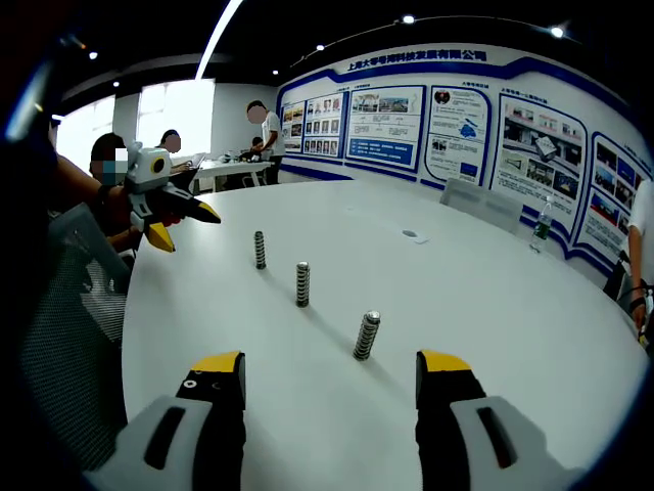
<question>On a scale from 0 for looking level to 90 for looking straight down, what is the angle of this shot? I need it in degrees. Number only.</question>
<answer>26</answer>
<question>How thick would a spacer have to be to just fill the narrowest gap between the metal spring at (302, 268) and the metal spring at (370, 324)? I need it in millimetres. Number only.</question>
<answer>87</answer>
